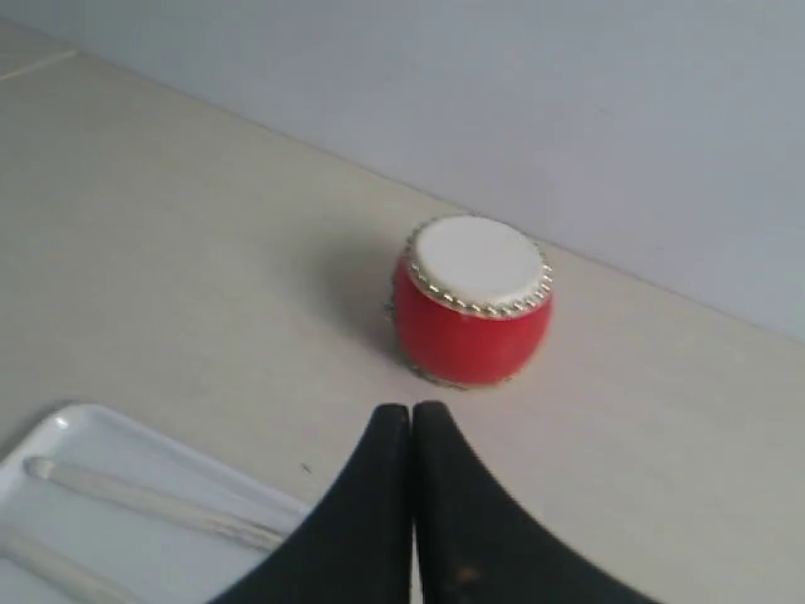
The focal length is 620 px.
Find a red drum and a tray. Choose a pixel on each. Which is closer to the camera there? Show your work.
Red drum: pixel (473, 279), depth ~ 48.3 cm
Tray: pixel (169, 563), depth ~ 40.4 cm
Comparison: 40.4 < 48.3
Closer to the camera: tray
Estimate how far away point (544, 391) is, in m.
0.544
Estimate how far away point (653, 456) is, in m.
0.507
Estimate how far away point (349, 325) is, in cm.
57.6
